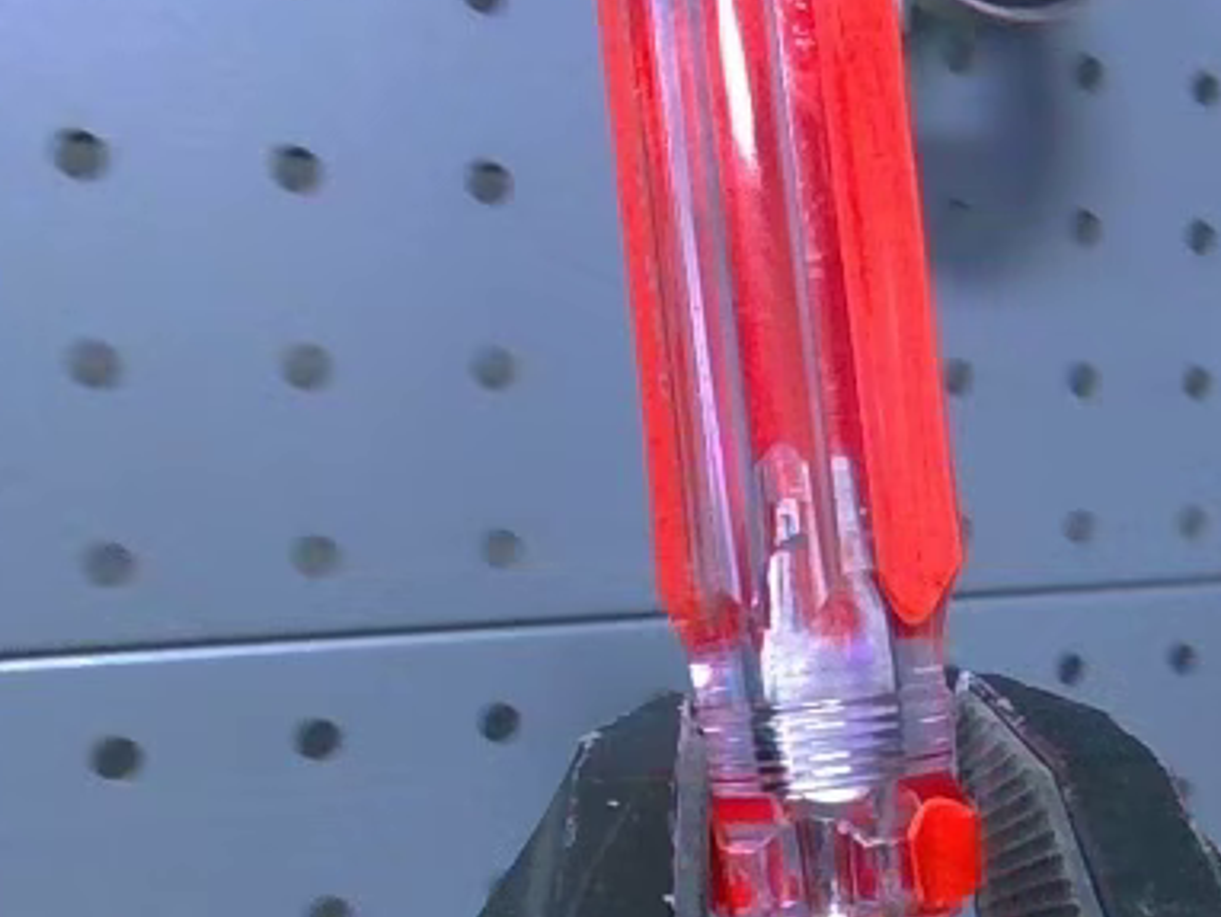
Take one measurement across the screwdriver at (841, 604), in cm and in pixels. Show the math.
Real span ≈ 2.2 cm
Edges: (674, 622), (947, 594)
Span in the image = √((947 - 674)² + (622 - 594)²) = 274 px
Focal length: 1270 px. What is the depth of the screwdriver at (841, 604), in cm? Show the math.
Depth = focal length × real span / span in the image = 1270 × 2.2 / 274 = 10.2 cm
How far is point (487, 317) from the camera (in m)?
0.18
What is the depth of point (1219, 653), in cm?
23.6
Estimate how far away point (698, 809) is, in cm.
8.3
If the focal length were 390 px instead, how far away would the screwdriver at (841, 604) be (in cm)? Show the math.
Depth = focal length × real span / span in the image = 390 × 2.2 / 274 = 3.1 cm
